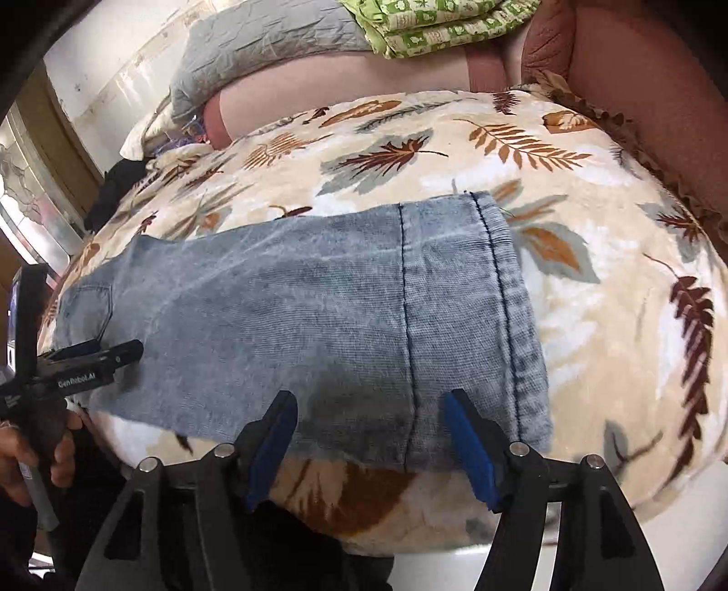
How far back from the lens is the surface at (411, 184) (centimeters)?
Answer:
23.3 cm.
Can you estimate how far the surface at (387, 211) is from the surface at (388, 450) (centimeters)?
Answer:
15.8 cm.
How far off is the surface at (146, 423) from the surface at (583, 392) (centimeters)?
Answer:
27.9 cm.
What is the depth value of the surface at (583, 392) (centimeters)?
Answer:
10.7 cm.
the depth at the surface at (387, 211) (centimeters)?
Answer:
19.3 cm.
how far behind the surface at (278, 438), depth-wise, is the surface at (146, 423) (centimeters)?
Answer:
6.5 cm.
Determine whether the surface at (290, 203) or the surface at (388, 450) is closer to the camera.
Answer:
The surface at (388, 450).
Tell me the distance between the surface at (411, 184) and the surface at (290, 203). Answer in centimeters.
Answer:
12.4 cm.
